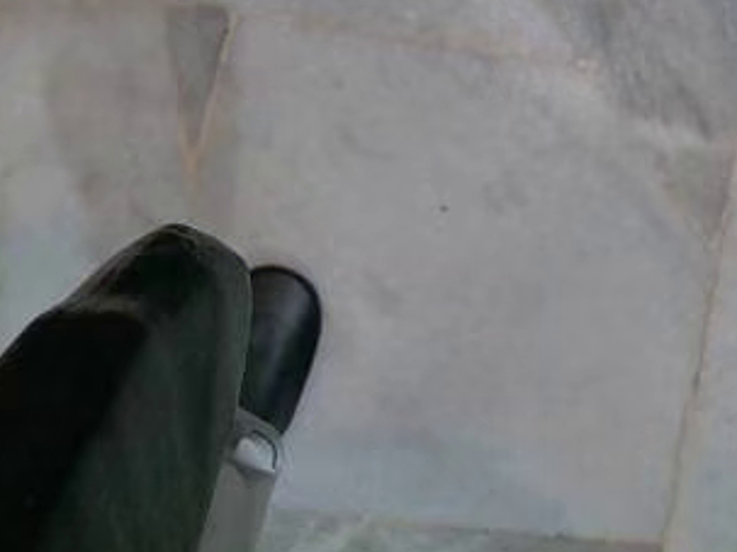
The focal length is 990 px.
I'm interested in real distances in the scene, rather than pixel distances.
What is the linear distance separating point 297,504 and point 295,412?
6.3cm

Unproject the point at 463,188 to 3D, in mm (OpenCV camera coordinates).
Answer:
(63, -57, 641)

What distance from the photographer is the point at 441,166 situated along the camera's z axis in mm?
639

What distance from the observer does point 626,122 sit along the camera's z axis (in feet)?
2.095

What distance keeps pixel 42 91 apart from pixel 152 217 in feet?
0.334

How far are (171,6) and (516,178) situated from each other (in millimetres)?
244

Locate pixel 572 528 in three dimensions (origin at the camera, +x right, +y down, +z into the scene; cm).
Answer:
(14.0, 17.2, 67.1)

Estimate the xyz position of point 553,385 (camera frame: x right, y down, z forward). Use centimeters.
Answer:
(12.5, 7.3, 65.8)

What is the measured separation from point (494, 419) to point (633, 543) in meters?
0.132

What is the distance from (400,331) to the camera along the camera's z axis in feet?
2.138

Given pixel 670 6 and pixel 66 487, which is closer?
pixel 66 487

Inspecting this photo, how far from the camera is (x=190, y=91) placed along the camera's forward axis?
0.631m

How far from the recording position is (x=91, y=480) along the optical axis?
6.7cm

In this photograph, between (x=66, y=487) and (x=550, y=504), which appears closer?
(x=66, y=487)

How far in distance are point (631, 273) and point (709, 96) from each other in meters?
0.131

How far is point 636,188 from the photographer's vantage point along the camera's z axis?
644mm

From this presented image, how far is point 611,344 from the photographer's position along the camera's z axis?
2.152ft

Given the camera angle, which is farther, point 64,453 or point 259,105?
point 259,105

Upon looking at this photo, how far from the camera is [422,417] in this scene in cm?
65.9

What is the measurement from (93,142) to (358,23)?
0.594ft

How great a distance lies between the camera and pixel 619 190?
0.643 m
